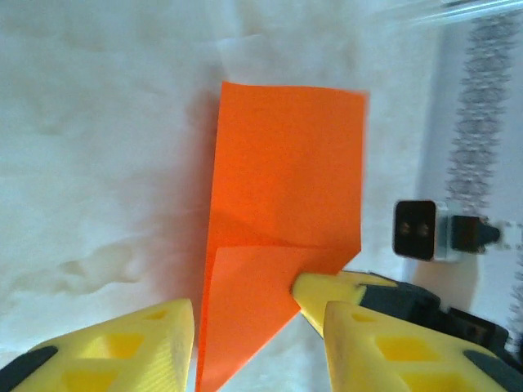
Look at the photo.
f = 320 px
> What's the sideways correction so the jaws line up with the paper at 287,180?
Laterally, the paper at 287,180 lies away from the gripper tips by 1.8 cm to the right.
> How far does the arm still need to advance before the fingertips are even with the paper at 287,180?
The axial distance from the jaws to the paper at 287,180 is 12.0 cm.
